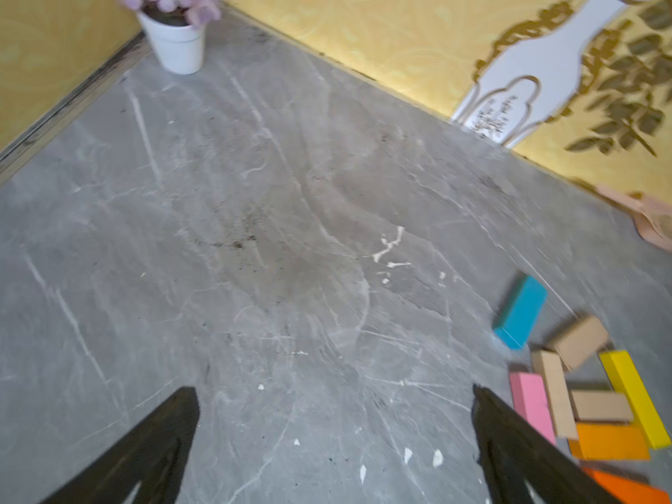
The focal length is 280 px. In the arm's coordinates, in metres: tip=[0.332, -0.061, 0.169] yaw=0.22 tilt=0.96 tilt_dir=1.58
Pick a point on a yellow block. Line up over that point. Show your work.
Yellow block: pixel (622, 373)
Going straight down, the gripper lands at: (273, 396)
Offset right in the image ≈ 0.394 m
Offset up in the image ≈ 0.021 m
Image right, in the arm's axes = (cos(yaw), sin(yaw)) = (cos(0.22), sin(0.22)) = (0.976, 0.218)
Image up, in the arm's axes = (-sin(yaw), cos(yaw)) = (-0.218, 0.976)
Move = offset right × image right + offset up × image up = 0.394 × (0.976, 0.218) + 0.021 × (-0.218, 0.976) = (0.380, 0.106) m
Goal = tip + move = (0.332, -0.061) + (0.380, 0.106) = (0.712, 0.045) m
Length of the move = √(0.380² + 0.106²) = 0.395 m
Lined up already (within 0.02 m)? 0.395 ≥ 0.02, so no
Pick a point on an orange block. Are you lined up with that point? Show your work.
Orange block: pixel (608, 442)
Going straight down, the gripper lands at: (273, 396)
Offset right in the image ≈ 0.337 m
Offset up in the image ≈ -0.040 m
Image right, in the arm's axes = (cos(yaw), sin(yaw)) = (cos(0.22), sin(0.22)) = (0.976, 0.218)
Image up, in the arm's axes = (-sin(yaw), cos(yaw)) = (-0.218, 0.976)
Move = offset right × image right + offset up × image up = 0.337 × (0.976, 0.218) + (-0.040) × (-0.218, 0.976) = (0.338, 0.034) m
Goal = tip + move = (0.332, -0.061) + (0.338, 0.034) = (0.670, -0.027) m
Length of the move = √(0.338² + 0.034²) = 0.340 m
Lined up (within 0.02 m)? 0.340 ≥ 0.02, so no
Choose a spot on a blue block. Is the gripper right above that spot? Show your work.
Blue block: pixel (513, 326)
Going straight down, the gripper lands at: (273, 396)
Offset right in the image ≈ 0.254 m
Offset up in the image ≈ 0.064 m
Image right, in the arm's axes = (cos(yaw), sin(yaw)) = (cos(0.22), sin(0.22)) = (0.976, 0.218)
Image up, in the arm's axes = (-sin(yaw), cos(yaw)) = (-0.218, 0.976)
Move = offset right × image right + offset up × image up = 0.254 × (0.976, 0.218) + 0.064 × (-0.218, 0.976) = (0.234, 0.118) m
Goal = tip + move = (0.332, -0.061) + (0.234, 0.118) = (0.566, 0.057) m
Length of the move = √(0.234² + 0.118²) = 0.262 m
Lined up (within 0.02 m)? 0.262 ≥ 0.02, so no
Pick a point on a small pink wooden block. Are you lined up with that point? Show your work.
Small pink wooden block: pixel (527, 384)
Going straight down, the gripper lands at: (273, 396)
Offset right in the image ≈ 0.253 m
Offset up in the image ≈ 0.010 m
Image right, in the arm's axes = (cos(yaw), sin(yaw)) = (cos(0.22), sin(0.22)) = (0.976, 0.218)
Image up, in the arm's axes = (-sin(yaw), cos(yaw)) = (-0.218, 0.976)
Move = offset right × image right + offset up × image up = 0.253 × (0.976, 0.218) + 0.010 × (-0.218, 0.976) = (0.245, 0.065) m
Goal = tip + move = (0.332, -0.061) + (0.245, 0.065) = (0.577, 0.004) m
Length of the move = √(0.245² + 0.065²) = 0.253 m
Lined up (within 0.02 m)? 0.253 ≥ 0.02, so no
